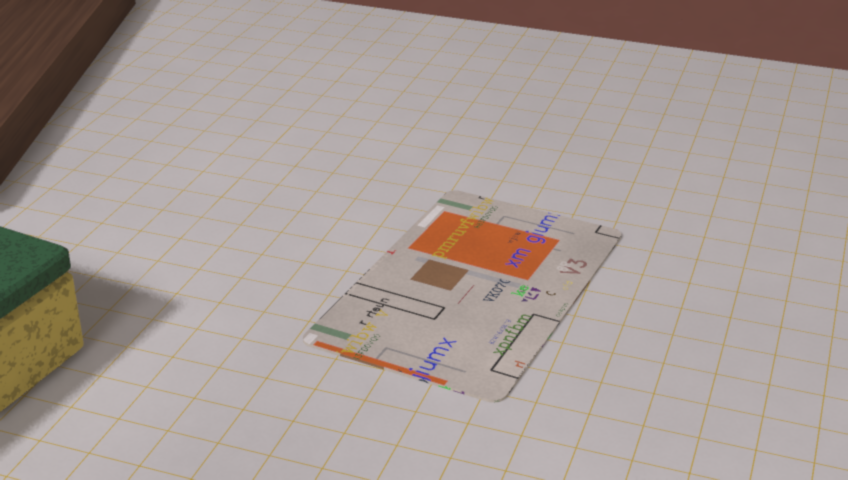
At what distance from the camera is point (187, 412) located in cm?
29.5

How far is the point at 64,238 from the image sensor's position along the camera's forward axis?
0.36 metres

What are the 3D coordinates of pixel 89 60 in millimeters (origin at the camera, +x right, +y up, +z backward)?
(-118, 63, -460)

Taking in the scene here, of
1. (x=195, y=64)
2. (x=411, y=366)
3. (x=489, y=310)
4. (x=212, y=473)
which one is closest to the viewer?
(x=212, y=473)

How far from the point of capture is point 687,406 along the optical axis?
298 millimetres

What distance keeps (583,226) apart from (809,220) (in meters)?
0.07

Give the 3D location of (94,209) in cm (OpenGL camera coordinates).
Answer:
(-9.5, 0.9, -37.4)

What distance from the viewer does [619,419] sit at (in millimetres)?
293

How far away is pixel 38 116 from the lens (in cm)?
41.3

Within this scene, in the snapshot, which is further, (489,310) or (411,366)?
(489,310)

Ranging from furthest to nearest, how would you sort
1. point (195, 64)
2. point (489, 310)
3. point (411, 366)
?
point (195, 64) > point (489, 310) > point (411, 366)

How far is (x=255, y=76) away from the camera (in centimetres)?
45.4

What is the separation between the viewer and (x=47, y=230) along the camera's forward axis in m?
0.36

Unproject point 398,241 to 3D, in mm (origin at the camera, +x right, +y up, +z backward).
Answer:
(-7, 0, -358)

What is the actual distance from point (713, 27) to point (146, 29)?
6.817ft

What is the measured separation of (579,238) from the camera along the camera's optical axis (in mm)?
359

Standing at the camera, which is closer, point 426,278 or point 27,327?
point 27,327

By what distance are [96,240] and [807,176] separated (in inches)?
8.25

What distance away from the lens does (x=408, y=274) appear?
34.3 centimetres

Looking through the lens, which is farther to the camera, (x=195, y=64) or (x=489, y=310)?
(x=195, y=64)

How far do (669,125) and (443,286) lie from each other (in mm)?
122

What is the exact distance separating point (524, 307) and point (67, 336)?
0.368 feet

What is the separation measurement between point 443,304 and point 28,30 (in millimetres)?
232
